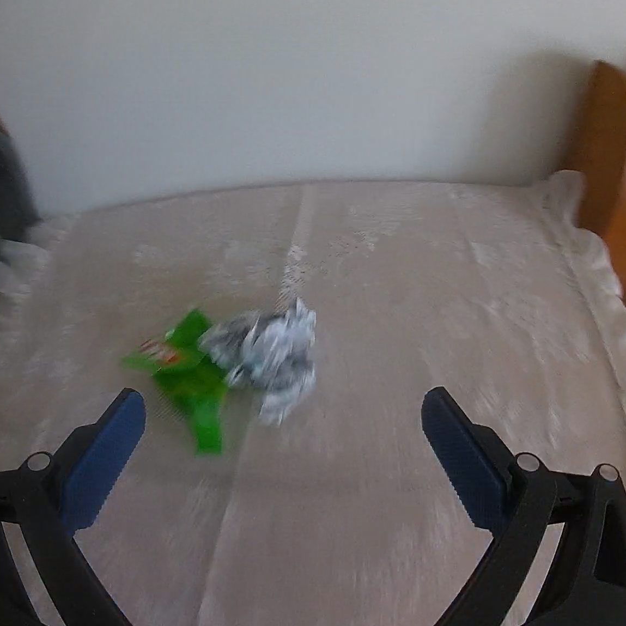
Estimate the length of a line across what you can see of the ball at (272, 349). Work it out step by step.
Actual span ≈ 6.3 cm
Edges: (239, 315), (310, 390)
Apparent span = √((310 - 239)² + (390 - 315)²) = 103 px
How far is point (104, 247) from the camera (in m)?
0.334
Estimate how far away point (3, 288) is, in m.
0.303
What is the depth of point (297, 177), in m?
0.355
